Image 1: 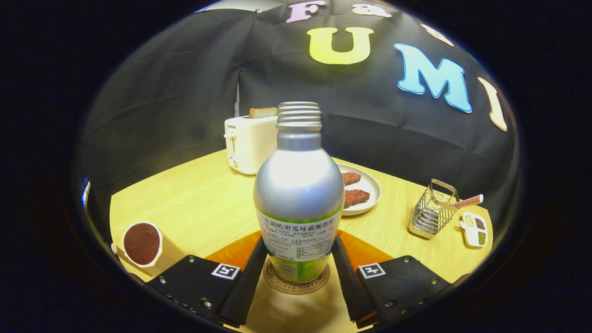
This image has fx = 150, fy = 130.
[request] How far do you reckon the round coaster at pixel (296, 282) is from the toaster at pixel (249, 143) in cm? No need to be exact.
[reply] roughly 36 centimeters
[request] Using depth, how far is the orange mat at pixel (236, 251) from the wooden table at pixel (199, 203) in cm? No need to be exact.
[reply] roughly 25 centimeters
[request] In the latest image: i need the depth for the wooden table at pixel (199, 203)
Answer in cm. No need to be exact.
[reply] roughly 28 centimeters
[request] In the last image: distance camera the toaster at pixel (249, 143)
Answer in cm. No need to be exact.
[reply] roughly 37 centimeters
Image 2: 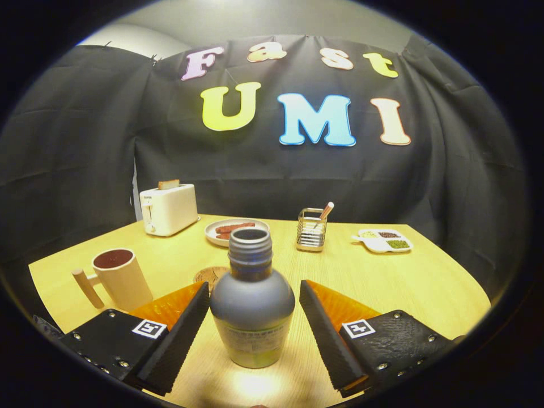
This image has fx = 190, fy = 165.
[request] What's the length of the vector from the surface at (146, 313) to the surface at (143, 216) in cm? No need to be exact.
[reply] roughly 57 centimeters
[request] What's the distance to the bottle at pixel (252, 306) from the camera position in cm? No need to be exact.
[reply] roughly 10 centimeters
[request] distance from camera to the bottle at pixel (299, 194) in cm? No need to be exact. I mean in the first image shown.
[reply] roughly 8 centimeters
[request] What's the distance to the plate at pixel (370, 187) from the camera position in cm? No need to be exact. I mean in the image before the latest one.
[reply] roughly 33 centimeters
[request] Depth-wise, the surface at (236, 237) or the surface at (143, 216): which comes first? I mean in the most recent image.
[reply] the surface at (236, 237)
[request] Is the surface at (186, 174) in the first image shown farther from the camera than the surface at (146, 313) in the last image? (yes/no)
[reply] yes
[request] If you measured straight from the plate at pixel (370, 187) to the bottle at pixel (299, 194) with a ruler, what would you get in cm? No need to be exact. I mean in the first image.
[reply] roughly 30 centimeters
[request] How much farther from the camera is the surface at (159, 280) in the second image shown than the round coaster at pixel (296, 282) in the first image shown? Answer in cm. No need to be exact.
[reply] 16 centimeters
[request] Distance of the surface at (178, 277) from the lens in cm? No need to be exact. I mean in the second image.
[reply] roughly 31 centimeters
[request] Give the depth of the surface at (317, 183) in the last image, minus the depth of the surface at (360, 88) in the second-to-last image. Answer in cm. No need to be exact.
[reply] 30 centimeters
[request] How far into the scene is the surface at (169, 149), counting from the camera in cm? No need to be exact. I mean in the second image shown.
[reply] roughly 86 centimeters
